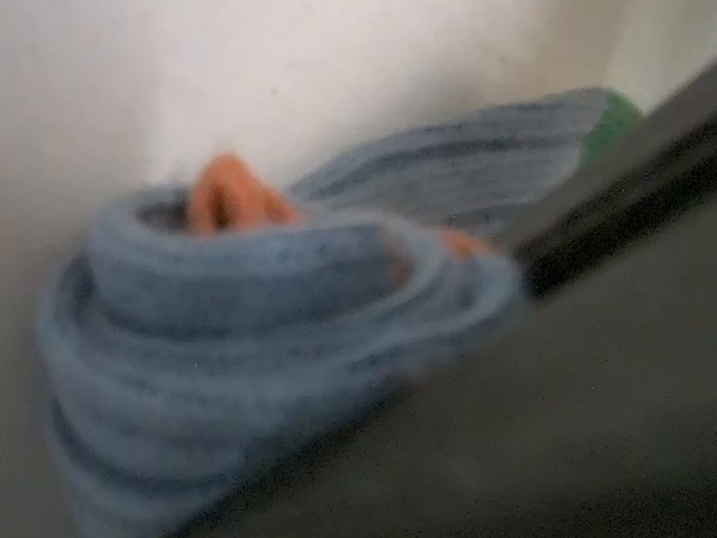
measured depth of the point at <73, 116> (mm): 52
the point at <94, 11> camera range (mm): 51
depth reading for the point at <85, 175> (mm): 55
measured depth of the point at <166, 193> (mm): 64
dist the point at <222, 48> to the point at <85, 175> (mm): 19
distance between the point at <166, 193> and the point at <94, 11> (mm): 19
